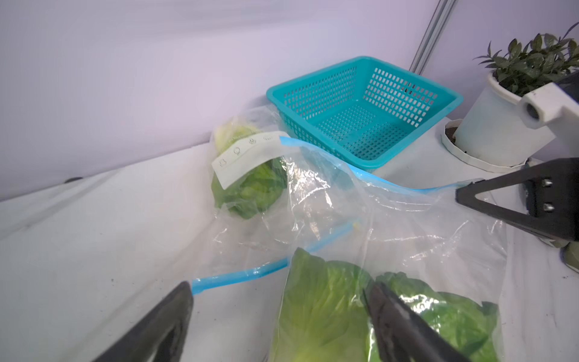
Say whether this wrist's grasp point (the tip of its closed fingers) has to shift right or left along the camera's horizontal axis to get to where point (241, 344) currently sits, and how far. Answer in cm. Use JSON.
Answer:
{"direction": "left", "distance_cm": 5.2}

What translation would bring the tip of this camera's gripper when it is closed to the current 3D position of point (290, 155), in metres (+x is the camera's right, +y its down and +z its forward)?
(0.006, -0.081, 0.194)

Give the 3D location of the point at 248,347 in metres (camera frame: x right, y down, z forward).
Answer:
(-0.043, 0.187, 0.238)

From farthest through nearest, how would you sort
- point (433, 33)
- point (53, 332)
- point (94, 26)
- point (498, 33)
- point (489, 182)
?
point (433, 33) > point (498, 33) > point (94, 26) > point (53, 332) > point (489, 182)

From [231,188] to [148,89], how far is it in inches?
9.85

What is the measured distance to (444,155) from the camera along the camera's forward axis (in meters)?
0.467

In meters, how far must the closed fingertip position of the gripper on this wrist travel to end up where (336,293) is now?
0.089

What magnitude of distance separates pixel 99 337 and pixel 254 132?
309 millimetres

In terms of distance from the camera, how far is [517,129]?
1.218ft

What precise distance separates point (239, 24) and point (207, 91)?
131mm

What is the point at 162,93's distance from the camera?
1.245 feet

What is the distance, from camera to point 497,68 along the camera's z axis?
385mm

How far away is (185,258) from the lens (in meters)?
0.302

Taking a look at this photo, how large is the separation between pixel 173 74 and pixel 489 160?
65.7 cm

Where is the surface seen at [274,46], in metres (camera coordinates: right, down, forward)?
(-0.023, -0.256, 0.419)

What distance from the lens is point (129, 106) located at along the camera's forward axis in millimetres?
368

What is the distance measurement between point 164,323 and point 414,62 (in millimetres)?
827

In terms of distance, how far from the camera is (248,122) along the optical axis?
0.357 metres

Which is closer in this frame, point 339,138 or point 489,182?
point 489,182

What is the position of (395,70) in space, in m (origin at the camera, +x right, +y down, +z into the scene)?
(0.273, -0.251, 0.502)

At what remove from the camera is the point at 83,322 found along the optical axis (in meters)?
0.249

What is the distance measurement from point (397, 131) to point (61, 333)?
674mm

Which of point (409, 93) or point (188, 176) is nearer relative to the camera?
point (188, 176)

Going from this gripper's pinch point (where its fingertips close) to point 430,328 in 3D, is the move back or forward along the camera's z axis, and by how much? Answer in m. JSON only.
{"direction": "back", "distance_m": 0.027}

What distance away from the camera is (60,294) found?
267mm

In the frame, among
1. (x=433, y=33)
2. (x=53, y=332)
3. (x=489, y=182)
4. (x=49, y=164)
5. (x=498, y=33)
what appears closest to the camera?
(x=489, y=182)
